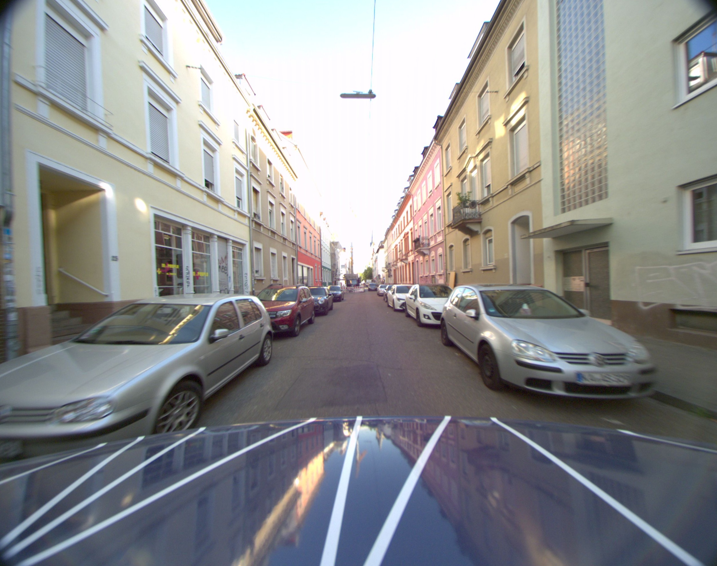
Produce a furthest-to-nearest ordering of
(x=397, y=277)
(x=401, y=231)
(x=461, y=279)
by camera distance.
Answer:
(x=397, y=277)
(x=401, y=231)
(x=461, y=279)

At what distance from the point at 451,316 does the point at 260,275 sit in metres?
12.7

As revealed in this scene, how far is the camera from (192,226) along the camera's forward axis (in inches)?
369

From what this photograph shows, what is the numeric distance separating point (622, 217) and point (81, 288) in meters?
12.6

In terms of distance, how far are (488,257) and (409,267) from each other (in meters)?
21.2

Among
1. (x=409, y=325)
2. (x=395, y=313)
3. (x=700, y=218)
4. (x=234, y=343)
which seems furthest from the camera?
(x=395, y=313)

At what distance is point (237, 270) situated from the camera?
1363 cm

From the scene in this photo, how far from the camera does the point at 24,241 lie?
4.67 metres

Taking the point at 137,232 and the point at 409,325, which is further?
the point at 409,325

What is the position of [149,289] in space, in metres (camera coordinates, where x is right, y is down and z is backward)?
(-5.84, 0.18, -7.32)

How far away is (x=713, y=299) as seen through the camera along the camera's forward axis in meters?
4.40

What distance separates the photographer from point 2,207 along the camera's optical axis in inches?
165

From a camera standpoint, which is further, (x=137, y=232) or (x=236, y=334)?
(x=137, y=232)

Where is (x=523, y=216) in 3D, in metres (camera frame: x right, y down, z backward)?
(6.00, -2.40, -9.46)

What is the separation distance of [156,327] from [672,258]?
8829mm

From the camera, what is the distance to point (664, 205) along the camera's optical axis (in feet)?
16.6

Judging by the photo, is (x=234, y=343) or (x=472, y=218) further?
(x=472, y=218)

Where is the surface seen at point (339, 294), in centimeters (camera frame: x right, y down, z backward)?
(-170, 108, -2332)

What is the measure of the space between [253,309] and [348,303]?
54.2ft

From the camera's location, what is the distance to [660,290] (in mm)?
5191

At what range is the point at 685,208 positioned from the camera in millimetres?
4814

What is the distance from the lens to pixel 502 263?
1106 centimetres

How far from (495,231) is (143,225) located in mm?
12766
